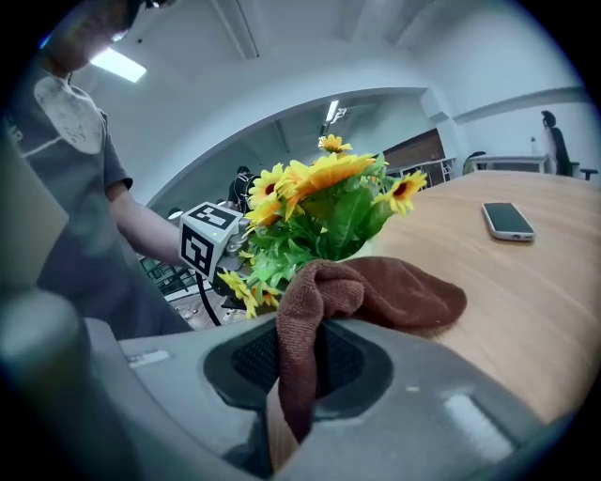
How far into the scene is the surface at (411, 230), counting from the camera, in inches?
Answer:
About 10 in.
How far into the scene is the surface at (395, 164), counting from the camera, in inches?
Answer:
About 142 in.
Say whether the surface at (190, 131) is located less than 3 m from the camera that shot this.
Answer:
yep
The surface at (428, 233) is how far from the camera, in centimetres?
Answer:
I'd estimate 22 cm.
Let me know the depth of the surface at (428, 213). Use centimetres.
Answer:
The camera is 29 cm from the surface at (428, 213).
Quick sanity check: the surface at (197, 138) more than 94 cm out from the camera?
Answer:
yep
